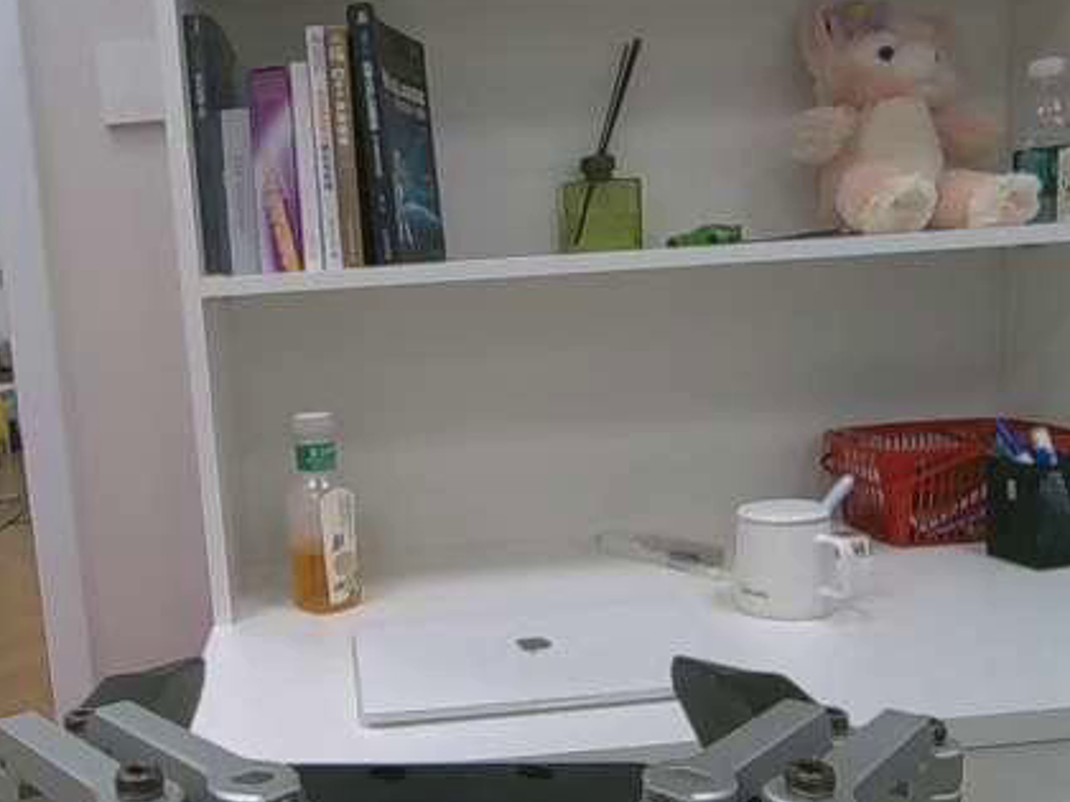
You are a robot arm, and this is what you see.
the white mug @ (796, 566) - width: 104 mm
